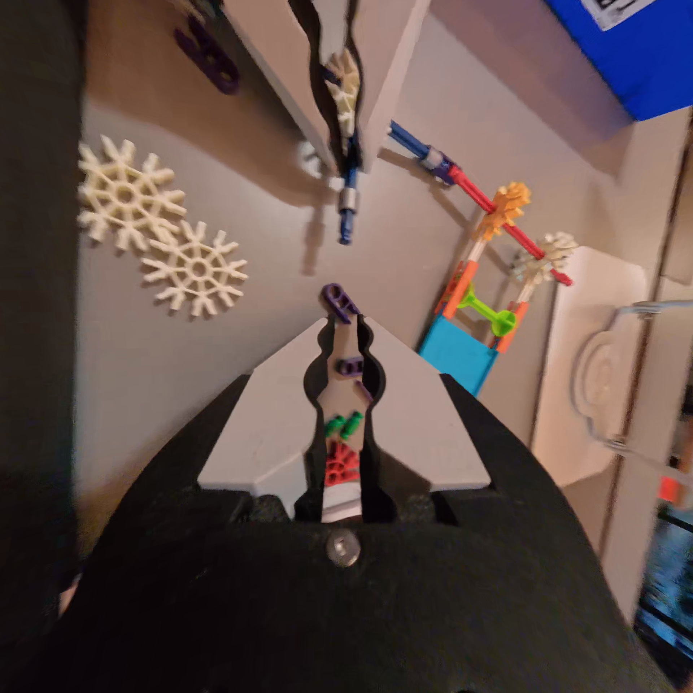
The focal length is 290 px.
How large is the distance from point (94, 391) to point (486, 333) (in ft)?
0.74

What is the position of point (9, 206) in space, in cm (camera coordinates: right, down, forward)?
(-9.9, -4.1, 8.5)

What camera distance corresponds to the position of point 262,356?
0.14 m

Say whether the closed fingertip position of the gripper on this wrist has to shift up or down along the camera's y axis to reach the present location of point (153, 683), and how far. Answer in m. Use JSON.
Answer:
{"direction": "down", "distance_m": 0.057}

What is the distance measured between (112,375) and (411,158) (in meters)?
0.18

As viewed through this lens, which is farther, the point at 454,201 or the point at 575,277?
the point at 575,277

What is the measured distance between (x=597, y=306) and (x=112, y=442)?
1.234 ft

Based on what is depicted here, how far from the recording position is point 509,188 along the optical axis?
0.556 ft

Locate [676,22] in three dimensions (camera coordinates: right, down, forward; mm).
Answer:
(216, -212, 190)

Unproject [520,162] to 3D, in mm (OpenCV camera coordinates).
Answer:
(123, -131, 206)

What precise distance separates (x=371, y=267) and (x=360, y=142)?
0.199ft

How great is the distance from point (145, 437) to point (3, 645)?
0.07m

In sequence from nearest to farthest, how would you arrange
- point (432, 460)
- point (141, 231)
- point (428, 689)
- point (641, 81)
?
point (428, 689)
point (432, 460)
point (141, 231)
point (641, 81)

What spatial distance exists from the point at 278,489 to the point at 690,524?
4701mm

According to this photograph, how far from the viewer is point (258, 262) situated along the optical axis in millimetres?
136

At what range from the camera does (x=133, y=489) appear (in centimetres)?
6.2

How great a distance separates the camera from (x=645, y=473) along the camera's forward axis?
0.40 metres

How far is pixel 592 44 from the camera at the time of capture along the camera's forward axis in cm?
21.5

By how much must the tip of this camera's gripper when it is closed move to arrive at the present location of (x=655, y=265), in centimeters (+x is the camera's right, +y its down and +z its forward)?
(34.6, -7.6, 17.4)

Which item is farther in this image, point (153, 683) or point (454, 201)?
point (454, 201)

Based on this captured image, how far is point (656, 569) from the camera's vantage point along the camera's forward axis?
307.3cm

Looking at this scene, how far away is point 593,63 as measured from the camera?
0.749 feet

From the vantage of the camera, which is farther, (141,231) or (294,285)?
(294,285)

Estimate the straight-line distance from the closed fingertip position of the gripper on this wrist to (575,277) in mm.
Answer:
227

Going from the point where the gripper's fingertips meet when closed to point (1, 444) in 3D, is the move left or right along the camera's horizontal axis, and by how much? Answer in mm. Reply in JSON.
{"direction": "left", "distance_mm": 107}

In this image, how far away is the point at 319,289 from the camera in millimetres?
151

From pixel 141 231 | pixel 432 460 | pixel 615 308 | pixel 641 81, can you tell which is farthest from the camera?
pixel 615 308
